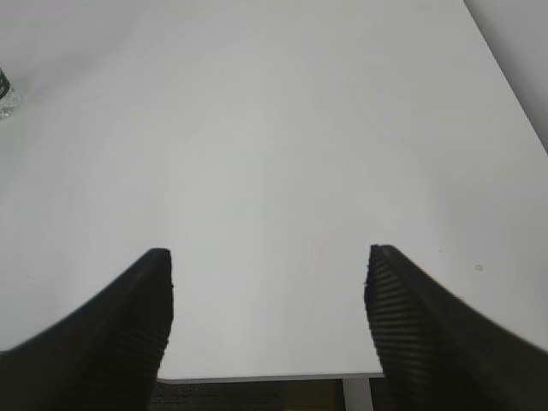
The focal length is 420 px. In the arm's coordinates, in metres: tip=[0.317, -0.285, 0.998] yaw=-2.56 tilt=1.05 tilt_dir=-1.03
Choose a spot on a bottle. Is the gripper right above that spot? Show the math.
Bottle: at (5, 95)
Where the gripper would land: below the picture
Gap right in the picture ≈ -0.260 m
Gap up in the picture ≈ 0.296 m
Picture right, in the arm's axes = (cos(yaw), sin(yaw)) = (cos(-2.56), sin(-2.56)) = (-0.836, -0.549)
Picture up, in the arm's axes = (-sin(yaw), cos(yaw)) = (0.549, -0.836)
Move = gap right * picture right + gap up * picture up = -0.260 * (-0.836, -0.549) + 0.296 * (0.549, -0.836) = (0.380, -0.105) m
New position = tip + move = (0.317, -0.285) + (0.380, -0.105) = (0.697, -0.390) m
Distance to move = sqrt(0.380^2 + (-0.105)^2) = 0.394 m
Lined up (within 0.02 m)? 0.394 >= 0.02, so no
